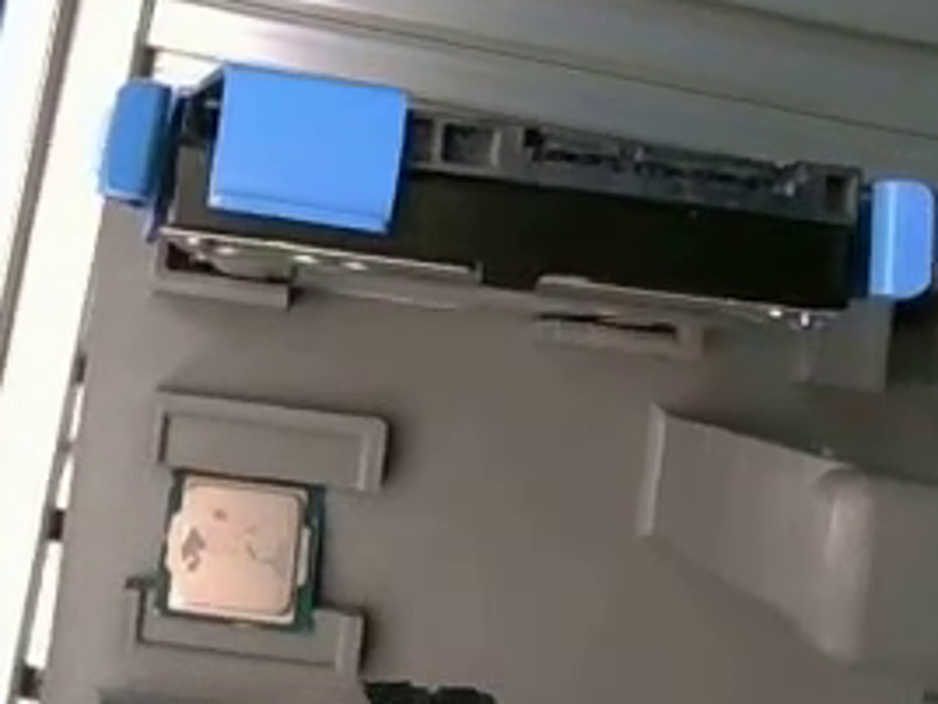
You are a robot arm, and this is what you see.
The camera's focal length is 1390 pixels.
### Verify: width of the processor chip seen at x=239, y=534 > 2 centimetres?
Yes

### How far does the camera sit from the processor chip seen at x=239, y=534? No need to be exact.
It's about 33 centimetres away.

